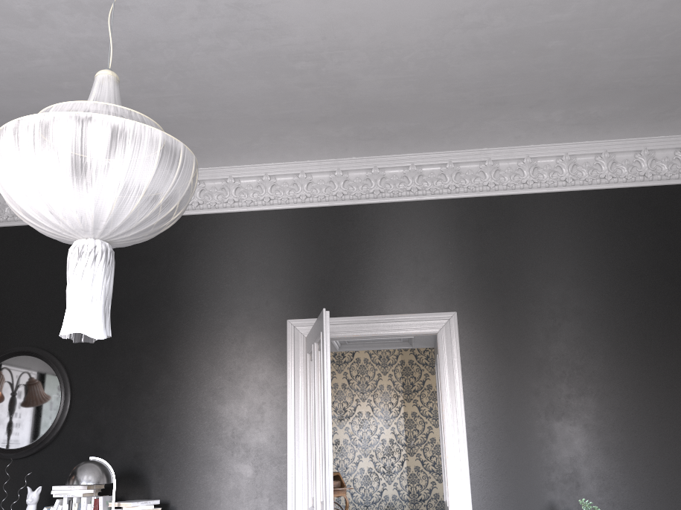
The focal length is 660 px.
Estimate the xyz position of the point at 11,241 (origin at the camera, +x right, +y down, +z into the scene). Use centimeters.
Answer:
(-297, -12, 596)

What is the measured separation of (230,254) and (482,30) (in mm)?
2813

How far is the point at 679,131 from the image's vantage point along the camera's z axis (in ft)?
17.7

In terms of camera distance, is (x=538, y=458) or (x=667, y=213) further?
(x=667, y=213)

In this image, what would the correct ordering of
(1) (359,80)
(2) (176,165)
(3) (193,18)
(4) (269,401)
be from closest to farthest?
(2) (176,165), (3) (193,18), (1) (359,80), (4) (269,401)

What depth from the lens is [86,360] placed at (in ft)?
18.2

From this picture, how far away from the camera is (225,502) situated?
5.10 metres

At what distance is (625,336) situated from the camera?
5158mm

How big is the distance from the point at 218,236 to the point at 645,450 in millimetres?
3808

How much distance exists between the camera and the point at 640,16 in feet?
13.0

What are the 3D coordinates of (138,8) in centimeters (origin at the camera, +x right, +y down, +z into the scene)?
(-115, -141, 379)

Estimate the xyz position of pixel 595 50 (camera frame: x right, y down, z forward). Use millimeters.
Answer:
(1651, -1329, 4290)

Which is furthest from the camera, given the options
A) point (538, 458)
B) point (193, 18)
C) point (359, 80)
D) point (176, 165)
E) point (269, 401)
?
point (269, 401)

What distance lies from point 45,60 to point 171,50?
2.71 ft

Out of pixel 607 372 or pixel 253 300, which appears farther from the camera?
pixel 253 300

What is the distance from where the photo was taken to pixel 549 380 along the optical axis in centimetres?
512

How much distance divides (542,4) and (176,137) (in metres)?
2.91

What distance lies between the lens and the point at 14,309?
5.77m

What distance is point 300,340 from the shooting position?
5.41 metres

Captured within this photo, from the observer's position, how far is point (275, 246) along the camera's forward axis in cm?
569

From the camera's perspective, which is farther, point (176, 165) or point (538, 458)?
point (538, 458)

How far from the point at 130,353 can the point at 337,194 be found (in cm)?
221

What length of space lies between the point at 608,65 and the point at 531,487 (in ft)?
10.1
